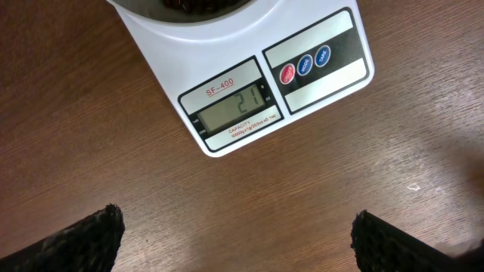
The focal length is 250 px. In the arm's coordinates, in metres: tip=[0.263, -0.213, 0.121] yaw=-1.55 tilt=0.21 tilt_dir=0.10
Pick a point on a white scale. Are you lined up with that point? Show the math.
White scale: pixel (252, 66)
Going straight down, the gripper lands at: (243, 142)
Gap right in the picture ≈ 0.006 m
Gap up in the picture ≈ 0.061 m
Picture right, in the arm's axes = (cos(yaw), sin(yaw)) = (cos(-1.55), sin(-1.55)) = (0.021, -1.000)
Picture up, in the arm's axes = (-sin(yaw), cos(yaw)) = (1.000, 0.021)
Move = gap right · picture right + gap up · picture up = 0.006 · (0.021, -1.000) + 0.061 · (1.000, 0.021) = (0.061, -0.005) m
Goal = tip + move = (0.263, -0.213) + (0.061, -0.005) = (0.324, -0.218) m
Length of the move = √(0.061² + (-0.005)²) = 0.061 m
Lined up (within 0.02 m)? 0.061 ≥ 0.02, so no
